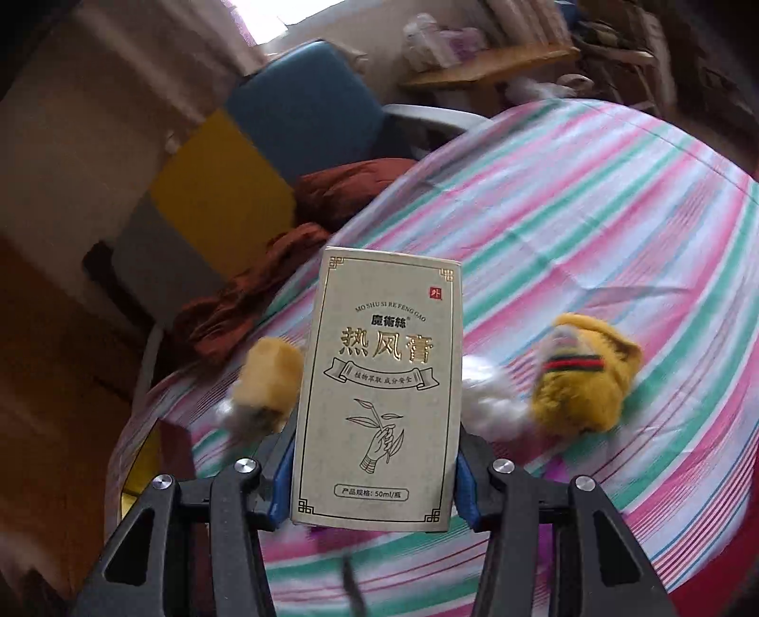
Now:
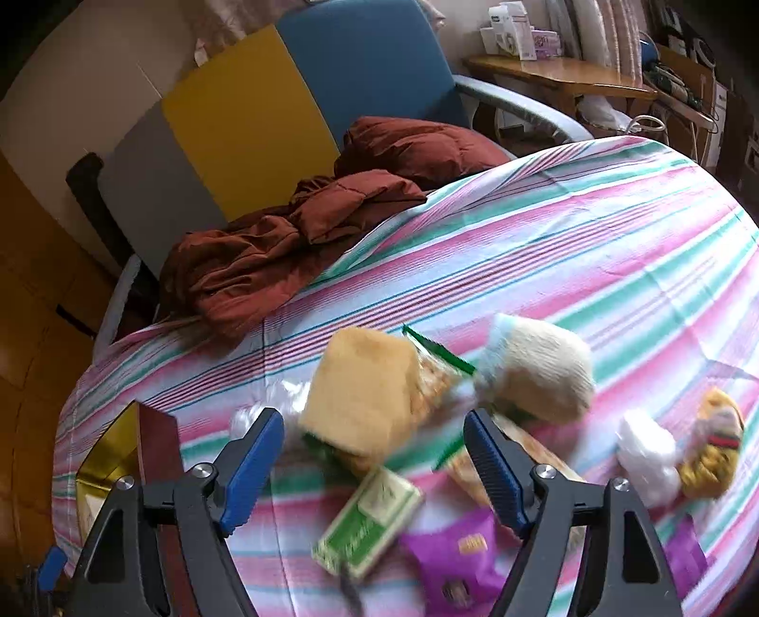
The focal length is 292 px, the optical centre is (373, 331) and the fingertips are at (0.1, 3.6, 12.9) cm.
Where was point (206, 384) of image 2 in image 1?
[207, 402]
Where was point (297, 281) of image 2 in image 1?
[251, 321]
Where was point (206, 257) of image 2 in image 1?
[195, 316]
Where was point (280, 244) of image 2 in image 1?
[240, 297]
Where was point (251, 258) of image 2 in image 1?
[222, 311]
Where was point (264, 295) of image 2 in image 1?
[232, 334]
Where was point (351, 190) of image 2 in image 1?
[278, 247]
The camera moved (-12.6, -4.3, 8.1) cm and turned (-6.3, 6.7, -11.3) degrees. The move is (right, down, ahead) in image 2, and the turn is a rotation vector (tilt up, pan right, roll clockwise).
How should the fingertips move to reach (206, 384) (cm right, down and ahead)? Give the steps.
Match in image 1: (207, 402)
Lens distortion: too large to triangulate
Estimated depth ≈ 26.3 cm
Right of the camera ≈ -17.2 cm
Down from the camera ≈ 5.5 cm
Offset = (right, down, depth) - fingertips = (-17.2, 5.5, 26.3) - (0.1, 3.6, 12.9) = (-17.3, 1.9, 13.4) cm
Would closing now pinch that exact spot? no
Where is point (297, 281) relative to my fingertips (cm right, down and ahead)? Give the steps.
Match in image 1: (251, 321)
Lens distortion: too large to triangulate
Estimated depth ≈ 26.5 cm
Right of the camera ≈ -7.1 cm
Down from the camera ≈ -4.7 cm
Offset = (right, down, depth) - fingertips = (-7.1, -4.7, 26.5) - (0.1, 3.6, 12.9) = (-7.2, -8.3, 13.6) cm
Would closing now pinch that exact spot? no
